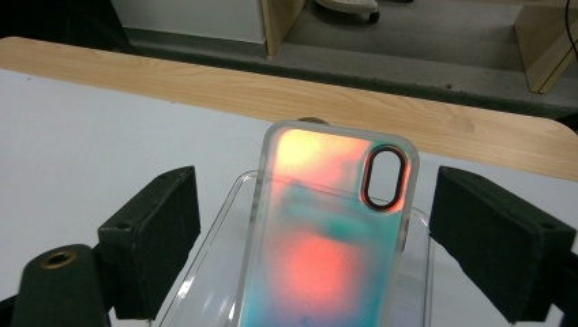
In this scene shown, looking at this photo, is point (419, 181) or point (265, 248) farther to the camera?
point (419, 181)

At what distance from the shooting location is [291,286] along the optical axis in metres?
0.143

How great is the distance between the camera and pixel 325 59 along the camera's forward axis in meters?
1.419

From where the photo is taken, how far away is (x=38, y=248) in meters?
0.221

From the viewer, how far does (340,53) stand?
56.81 inches

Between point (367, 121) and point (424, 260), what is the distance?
15.7 cm

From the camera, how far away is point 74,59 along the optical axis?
1.398 ft

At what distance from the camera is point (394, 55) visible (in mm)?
1411

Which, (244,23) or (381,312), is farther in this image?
(244,23)

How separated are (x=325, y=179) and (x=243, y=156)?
135mm

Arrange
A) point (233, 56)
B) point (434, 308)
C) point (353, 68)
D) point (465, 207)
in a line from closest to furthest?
1. point (465, 207)
2. point (434, 308)
3. point (353, 68)
4. point (233, 56)

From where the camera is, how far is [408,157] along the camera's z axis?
13.3cm

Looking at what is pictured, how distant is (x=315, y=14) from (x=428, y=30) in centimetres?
62.3

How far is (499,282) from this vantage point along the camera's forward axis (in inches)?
2.93

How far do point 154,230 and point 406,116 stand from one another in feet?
0.966

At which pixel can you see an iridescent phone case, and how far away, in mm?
(327, 239), 142 mm

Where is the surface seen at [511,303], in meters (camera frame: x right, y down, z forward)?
(0.054, 0.034, 0.071)

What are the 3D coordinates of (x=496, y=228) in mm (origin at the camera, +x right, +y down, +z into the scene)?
(53, 16, 74)
